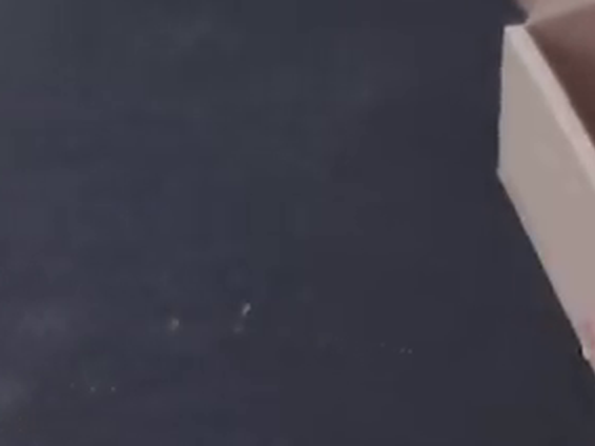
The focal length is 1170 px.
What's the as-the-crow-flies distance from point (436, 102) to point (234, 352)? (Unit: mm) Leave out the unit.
128
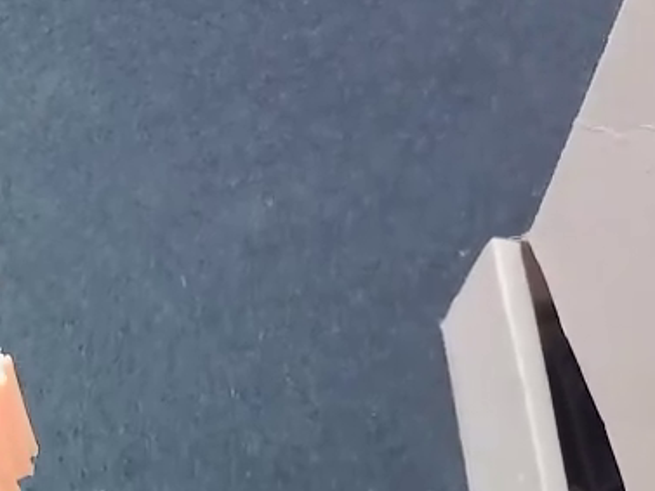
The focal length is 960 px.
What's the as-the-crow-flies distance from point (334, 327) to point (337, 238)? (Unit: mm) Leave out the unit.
28
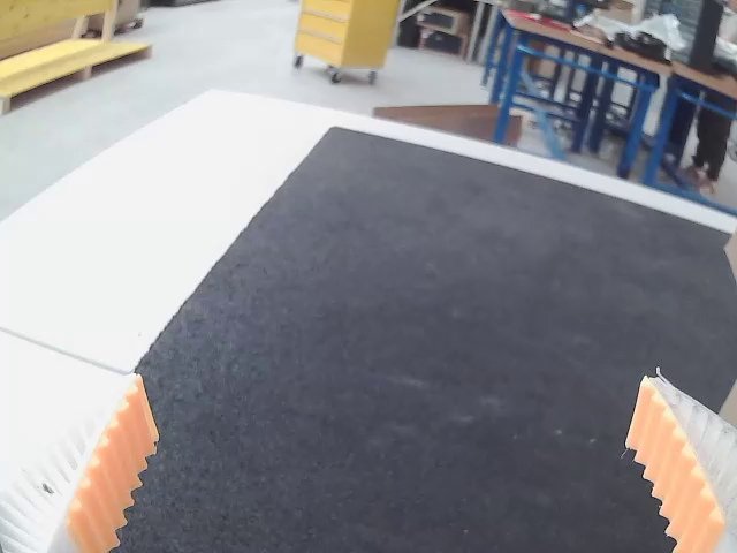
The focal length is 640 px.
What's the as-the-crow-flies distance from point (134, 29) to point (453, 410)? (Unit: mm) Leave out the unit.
3504
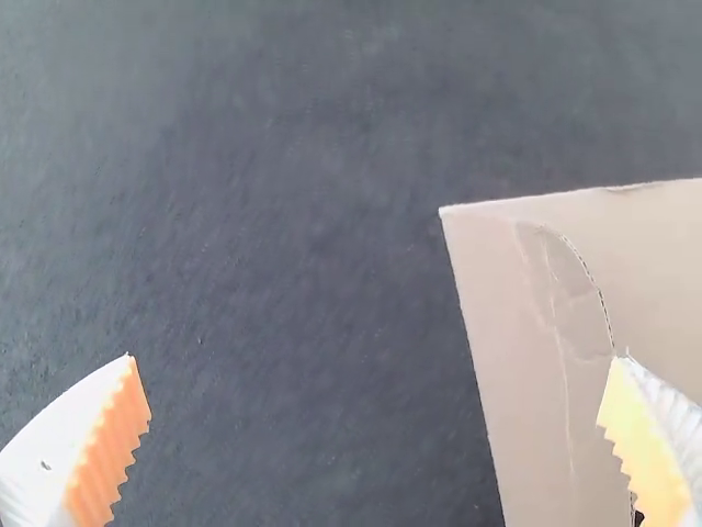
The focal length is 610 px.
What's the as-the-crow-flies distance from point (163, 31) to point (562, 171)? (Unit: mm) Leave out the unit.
307
